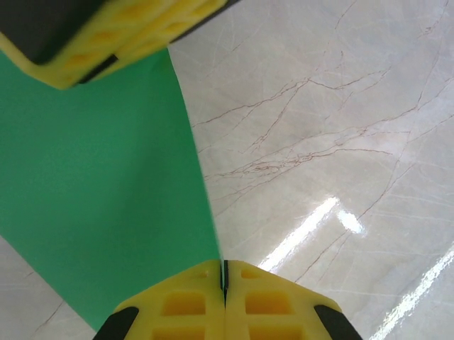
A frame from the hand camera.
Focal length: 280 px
How far apart sideways are the gripper tips and the sheet seen at (106, 198), and in what direction? 0.049 meters to the left.
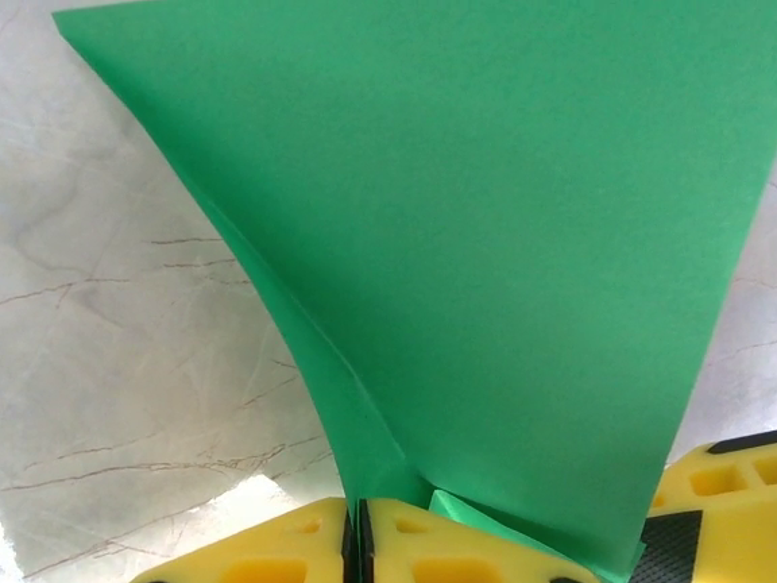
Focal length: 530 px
How far apart sideways are the gripper tips and the green paper plane seen at (470, 242), and in what direction? 0.017 meters to the right.
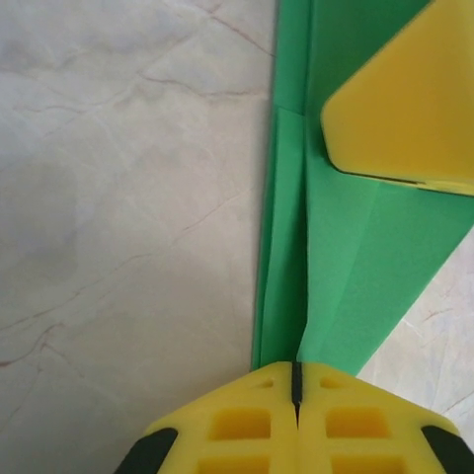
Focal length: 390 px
How far apart sideways are the gripper tips and the paper seen at (369, 257), and in what direction? 0.021 meters to the right.
